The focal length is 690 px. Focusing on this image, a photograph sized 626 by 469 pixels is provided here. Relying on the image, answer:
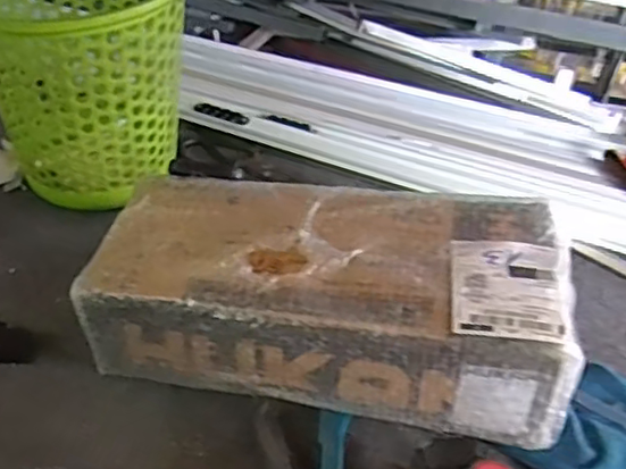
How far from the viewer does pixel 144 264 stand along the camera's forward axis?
1.851ft

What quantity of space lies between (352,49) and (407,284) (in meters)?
1.75

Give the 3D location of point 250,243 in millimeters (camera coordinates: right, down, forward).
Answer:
(-54, 8, 585)

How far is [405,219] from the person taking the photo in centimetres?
60.5

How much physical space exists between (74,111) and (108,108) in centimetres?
3.6

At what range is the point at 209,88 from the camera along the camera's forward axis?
968 mm

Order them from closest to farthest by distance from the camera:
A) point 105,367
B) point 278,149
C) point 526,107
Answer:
point 105,367, point 278,149, point 526,107

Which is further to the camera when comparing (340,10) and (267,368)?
(340,10)

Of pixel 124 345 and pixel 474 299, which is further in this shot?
pixel 124 345

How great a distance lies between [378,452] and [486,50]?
1.74m

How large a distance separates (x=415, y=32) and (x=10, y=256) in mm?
1675

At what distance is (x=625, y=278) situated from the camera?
76.8cm

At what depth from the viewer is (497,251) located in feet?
1.85

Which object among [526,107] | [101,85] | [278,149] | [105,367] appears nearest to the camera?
[105,367]

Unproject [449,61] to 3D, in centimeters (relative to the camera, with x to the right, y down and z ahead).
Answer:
(38.8, -50.4, 214.1)

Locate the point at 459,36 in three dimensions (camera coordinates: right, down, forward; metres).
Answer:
(0.412, -0.570, 2.121)

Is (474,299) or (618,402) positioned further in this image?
(618,402)

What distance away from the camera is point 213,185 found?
651 millimetres

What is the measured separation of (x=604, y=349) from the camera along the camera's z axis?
0.68 m

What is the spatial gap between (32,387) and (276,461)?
9.55 inches

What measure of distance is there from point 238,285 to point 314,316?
2.60 inches

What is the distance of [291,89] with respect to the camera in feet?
3.28

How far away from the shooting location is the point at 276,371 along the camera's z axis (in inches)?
21.55
